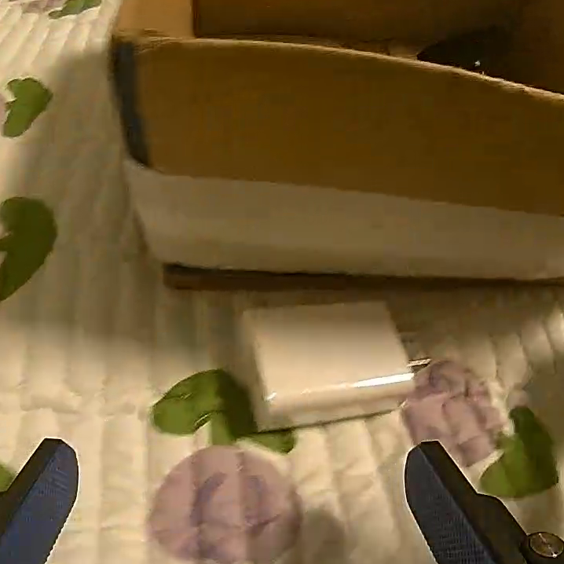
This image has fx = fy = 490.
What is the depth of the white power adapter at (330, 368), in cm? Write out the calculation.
True size ~ 4.0 cm
Opposite edges: (320, 304), (338, 420)
Apparent size = sqrt((338 - 320)**2 + (420 - 304)**2) = 117 px
Distance = focal length * true size / apparent size = 490 * 4.0 / 117 = 16.8 cm
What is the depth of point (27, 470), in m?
0.09
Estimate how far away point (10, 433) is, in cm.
14.3
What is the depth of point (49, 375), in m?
0.16
